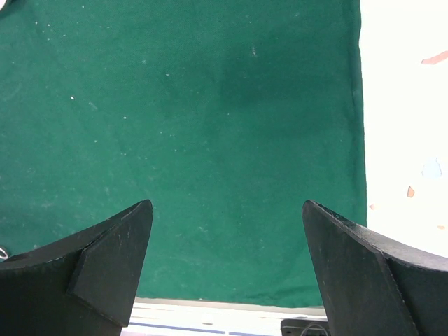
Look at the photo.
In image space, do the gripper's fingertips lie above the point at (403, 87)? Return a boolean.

False

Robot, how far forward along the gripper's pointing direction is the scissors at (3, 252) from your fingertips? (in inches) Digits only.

2.6

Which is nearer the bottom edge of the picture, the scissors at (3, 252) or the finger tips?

The scissors at (3, 252)

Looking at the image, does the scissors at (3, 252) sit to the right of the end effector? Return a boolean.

False

